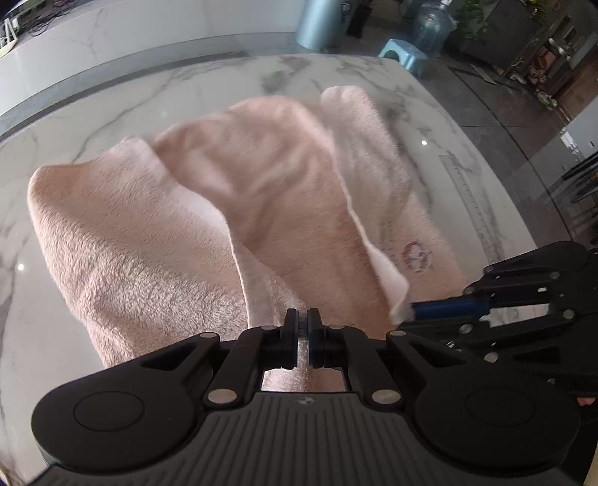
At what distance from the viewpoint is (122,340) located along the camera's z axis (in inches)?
6.36

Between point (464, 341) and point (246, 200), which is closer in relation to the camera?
point (464, 341)

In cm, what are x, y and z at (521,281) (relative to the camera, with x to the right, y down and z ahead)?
(13.5, 2.0, 13.5)

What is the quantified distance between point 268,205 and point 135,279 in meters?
0.132

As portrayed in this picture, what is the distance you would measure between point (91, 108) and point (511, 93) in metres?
3.428

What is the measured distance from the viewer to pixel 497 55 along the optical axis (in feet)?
5.917

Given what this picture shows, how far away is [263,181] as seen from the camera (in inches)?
10.20

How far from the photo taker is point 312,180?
273mm

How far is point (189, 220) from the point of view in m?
0.225

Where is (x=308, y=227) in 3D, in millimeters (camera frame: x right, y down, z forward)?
(4, -20, 252)

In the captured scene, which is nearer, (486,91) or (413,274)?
(413,274)

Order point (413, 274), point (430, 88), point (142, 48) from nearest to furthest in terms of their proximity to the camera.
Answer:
1. point (413, 274)
2. point (142, 48)
3. point (430, 88)

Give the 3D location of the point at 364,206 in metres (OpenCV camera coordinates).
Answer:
(0.058, -0.041, 0.260)

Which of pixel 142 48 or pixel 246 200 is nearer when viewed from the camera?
pixel 246 200

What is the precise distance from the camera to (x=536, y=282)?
0.126 m

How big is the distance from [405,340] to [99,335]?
0.667 feet

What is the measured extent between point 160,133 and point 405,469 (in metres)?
0.330

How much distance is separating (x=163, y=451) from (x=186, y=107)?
34.4cm

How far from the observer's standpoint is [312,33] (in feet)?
3.408

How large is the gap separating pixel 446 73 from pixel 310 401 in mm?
2186

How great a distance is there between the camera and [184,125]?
0.850 ft

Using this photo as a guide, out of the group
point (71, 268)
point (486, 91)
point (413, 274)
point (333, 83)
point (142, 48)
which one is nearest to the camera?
point (71, 268)

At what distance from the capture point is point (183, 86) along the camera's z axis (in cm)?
29.9
